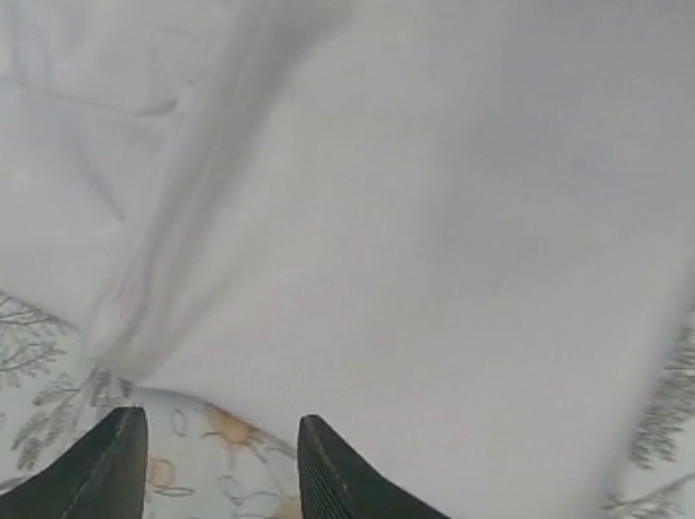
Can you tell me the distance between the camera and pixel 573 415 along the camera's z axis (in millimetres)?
249

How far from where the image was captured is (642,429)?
0.25 meters

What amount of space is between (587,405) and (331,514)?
175 mm

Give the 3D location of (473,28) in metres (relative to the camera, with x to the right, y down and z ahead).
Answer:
(0.042, -0.079, 0.284)

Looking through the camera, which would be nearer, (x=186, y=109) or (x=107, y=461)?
(x=107, y=461)

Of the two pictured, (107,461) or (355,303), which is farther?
(355,303)

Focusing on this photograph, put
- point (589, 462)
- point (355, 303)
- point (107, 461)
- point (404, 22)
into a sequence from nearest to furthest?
point (107, 461) → point (589, 462) → point (355, 303) → point (404, 22)

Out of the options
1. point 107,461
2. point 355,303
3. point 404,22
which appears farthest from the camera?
point 404,22

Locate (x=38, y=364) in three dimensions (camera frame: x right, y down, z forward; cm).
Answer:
(-11.6, 3.9, 27.5)

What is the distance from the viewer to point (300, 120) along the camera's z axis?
28.4 centimetres

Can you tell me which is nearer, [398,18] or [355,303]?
[355,303]

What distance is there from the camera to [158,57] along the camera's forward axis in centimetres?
29.8

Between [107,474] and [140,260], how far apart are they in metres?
0.19

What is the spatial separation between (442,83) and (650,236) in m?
0.09

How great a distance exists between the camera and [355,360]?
261mm

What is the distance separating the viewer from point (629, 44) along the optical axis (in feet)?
0.91

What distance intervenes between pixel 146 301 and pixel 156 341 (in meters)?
0.01

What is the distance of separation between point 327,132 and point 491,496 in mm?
135

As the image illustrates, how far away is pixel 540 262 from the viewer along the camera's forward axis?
0.26m

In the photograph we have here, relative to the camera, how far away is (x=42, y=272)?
28.3 cm

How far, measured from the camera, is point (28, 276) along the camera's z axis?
0.28 metres

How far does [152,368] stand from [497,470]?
0.12m

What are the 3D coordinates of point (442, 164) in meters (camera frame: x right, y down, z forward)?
(0.031, -0.032, 0.274)
